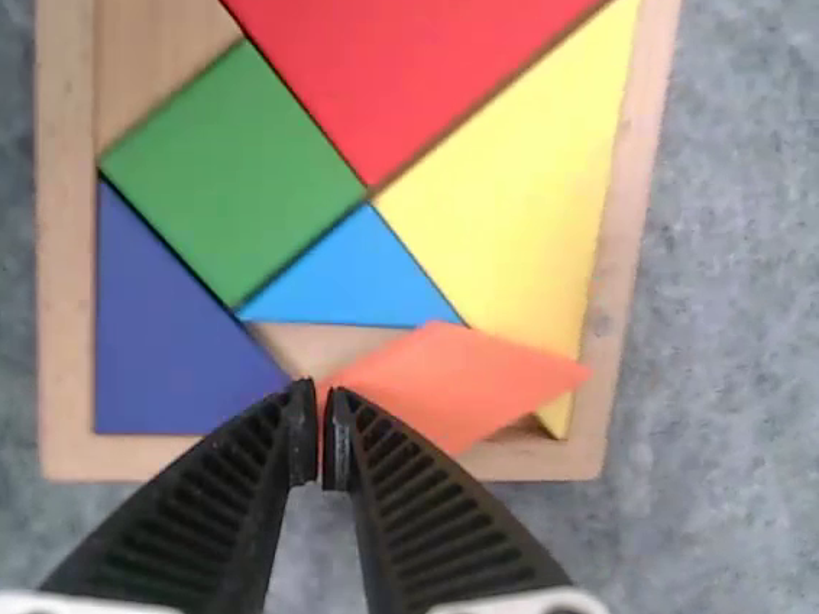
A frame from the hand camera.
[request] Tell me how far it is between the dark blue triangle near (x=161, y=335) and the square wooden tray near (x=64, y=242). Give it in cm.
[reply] The distance is about 2.4 cm.
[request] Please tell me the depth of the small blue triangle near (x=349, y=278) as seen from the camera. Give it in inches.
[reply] Roughly 5.1 in.
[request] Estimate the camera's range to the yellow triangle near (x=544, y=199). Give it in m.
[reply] The yellow triangle near (x=544, y=199) sits about 0.136 m away.
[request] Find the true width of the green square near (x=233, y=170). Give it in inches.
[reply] I'd estimate 1.4 in.
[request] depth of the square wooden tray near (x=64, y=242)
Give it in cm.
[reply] It's roughly 11.9 cm from the lens.
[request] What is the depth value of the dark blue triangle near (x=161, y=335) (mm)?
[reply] Somewhere near 126 mm.
